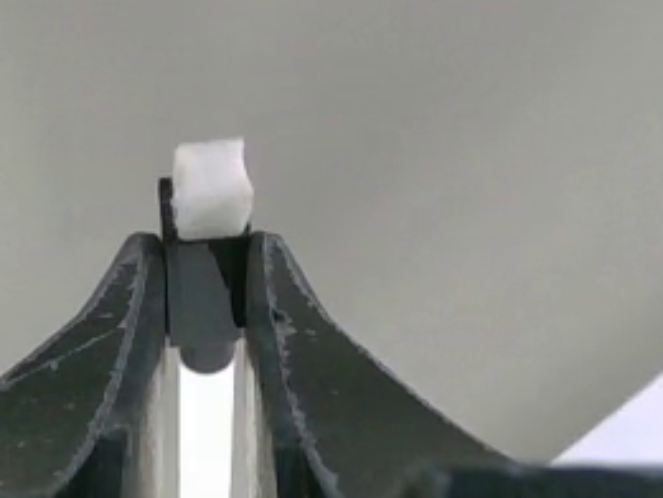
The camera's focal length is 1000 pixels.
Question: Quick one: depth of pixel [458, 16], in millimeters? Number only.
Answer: 291

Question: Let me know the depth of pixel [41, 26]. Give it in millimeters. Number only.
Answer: 232

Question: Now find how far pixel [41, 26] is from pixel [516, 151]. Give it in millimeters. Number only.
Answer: 165

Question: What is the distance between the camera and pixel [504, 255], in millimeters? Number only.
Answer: 354

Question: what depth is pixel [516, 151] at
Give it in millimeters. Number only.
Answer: 330

